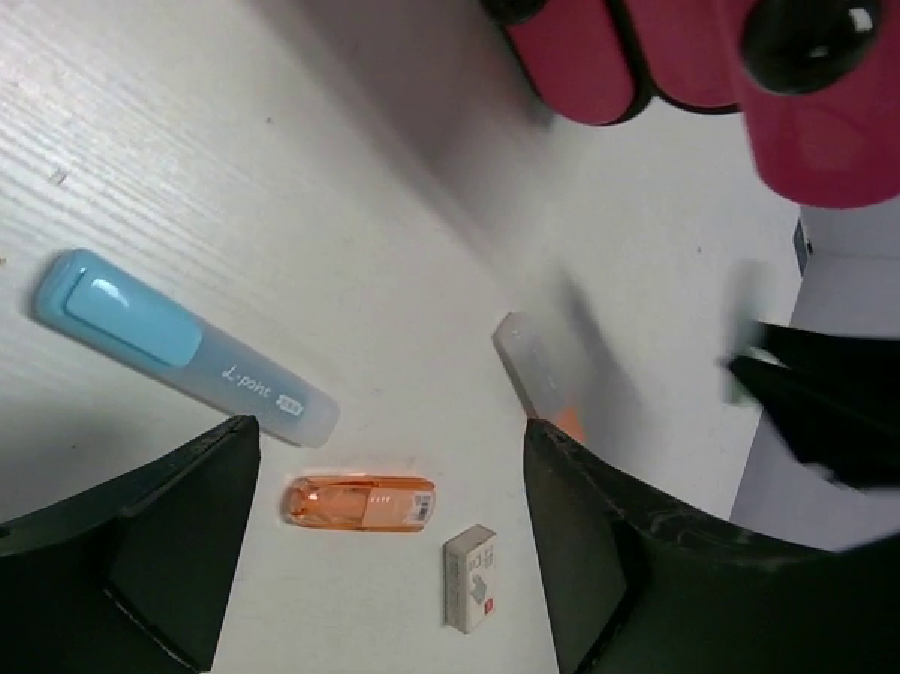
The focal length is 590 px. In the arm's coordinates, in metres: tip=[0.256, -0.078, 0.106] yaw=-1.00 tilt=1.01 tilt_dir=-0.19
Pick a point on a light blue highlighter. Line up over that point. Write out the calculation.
Light blue highlighter: at (183, 349)
Where the gripper would land: (221, 378)
Offset right in the image ≈ -0.014 m
Offset up in the image ≈ 0.013 m
Image right, in the arm's axes = (cos(yaw), sin(yaw)) = (cos(-1.00), sin(-1.00)) = (0.540, -0.841)
Image up, in the arm's axes = (-sin(yaw), cos(yaw)) = (0.841, 0.540)
Move = offset right × image right + offset up × image up = -0.014 × (0.540, -0.841) + 0.013 × (0.841, 0.540) = (0.003, 0.019) m
Goal = tip + move = (0.256, -0.078) + (0.003, 0.019) = (0.259, -0.059) m
Distance to move = √(0.003² + 0.019²) = 0.019 m
Lined up before the move (within 0.02 m)? 0.019 < 0.02, so yes
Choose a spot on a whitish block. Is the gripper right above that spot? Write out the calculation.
Whitish block: at (469, 575)
Where the gripper would land: (221, 378)
Offset right in the image ≈ 0.139 m
Offset up in the image ≈ -0.139 m
Image right, in the arm's axes = (cos(yaw), sin(yaw)) = (cos(-1.00), sin(-1.00)) = (0.540, -0.841)
Image up, in the arm's axes = (-sin(yaw), cos(yaw)) = (0.841, 0.540)
Move = offset right × image right + offset up × image up = 0.139 × (0.540, -0.841) + (-0.139) × (0.841, 0.540) = (-0.042, -0.192) m
Goal = tip + move = (0.256, -0.078) + (-0.042, -0.192) = (0.214, -0.270) m
Distance to move = √((-0.042)² + (-0.192)²) = 0.197 m
Lined up (within 0.02 m)? 0.197 ≥ 0.02, so no
